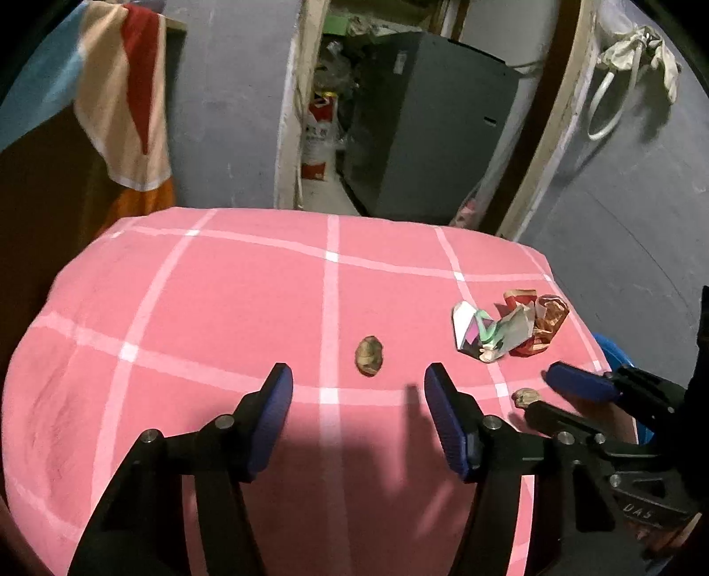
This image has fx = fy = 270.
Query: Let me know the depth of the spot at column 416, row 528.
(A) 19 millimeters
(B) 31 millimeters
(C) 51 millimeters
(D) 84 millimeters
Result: (D)
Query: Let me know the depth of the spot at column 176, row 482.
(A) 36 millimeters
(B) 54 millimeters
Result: (B)
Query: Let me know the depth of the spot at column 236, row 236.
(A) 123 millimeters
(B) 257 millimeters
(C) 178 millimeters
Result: (C)
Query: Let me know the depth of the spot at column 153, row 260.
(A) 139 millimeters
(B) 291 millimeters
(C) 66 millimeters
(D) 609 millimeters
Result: (A)
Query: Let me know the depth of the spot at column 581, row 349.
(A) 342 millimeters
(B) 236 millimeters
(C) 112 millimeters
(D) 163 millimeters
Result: (D)
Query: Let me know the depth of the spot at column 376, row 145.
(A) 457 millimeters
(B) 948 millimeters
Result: (B)
